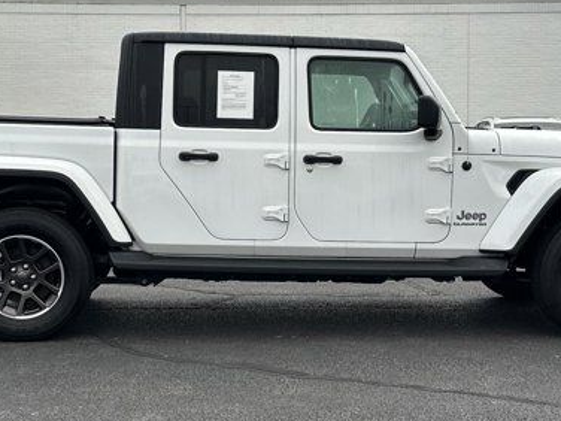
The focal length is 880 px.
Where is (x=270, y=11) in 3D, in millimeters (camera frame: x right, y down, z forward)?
(-254, -5055, 22690)

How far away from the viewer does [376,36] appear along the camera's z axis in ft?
72.7

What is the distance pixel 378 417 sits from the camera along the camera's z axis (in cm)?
461

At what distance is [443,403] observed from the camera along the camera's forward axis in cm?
486

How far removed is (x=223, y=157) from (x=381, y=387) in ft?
6.64

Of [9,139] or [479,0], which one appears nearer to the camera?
[9,139]

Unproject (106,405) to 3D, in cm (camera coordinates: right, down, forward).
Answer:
(-95, 107, 476)

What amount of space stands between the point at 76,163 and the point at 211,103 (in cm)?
104

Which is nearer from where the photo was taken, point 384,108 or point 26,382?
point 26,382

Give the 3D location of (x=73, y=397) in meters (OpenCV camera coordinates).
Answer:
(-1.16, 1.05, 4.89)

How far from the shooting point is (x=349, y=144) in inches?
249

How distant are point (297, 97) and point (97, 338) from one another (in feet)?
7.44

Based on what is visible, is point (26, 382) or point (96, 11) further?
point (96, 11)

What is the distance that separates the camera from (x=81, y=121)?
618 cm

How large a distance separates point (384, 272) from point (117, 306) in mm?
2586

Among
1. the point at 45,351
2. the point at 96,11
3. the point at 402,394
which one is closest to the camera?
the point at 402,394

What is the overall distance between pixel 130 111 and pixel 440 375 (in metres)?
2.78

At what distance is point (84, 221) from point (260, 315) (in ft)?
5.62

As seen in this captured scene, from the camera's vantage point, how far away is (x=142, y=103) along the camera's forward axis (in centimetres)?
622

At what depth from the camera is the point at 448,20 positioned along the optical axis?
22.8 meters

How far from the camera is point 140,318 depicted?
280 inches

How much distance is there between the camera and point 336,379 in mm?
5326

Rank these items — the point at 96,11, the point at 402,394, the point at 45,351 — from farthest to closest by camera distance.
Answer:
the point at 96,11, the point at 45,351, the point at 402,394
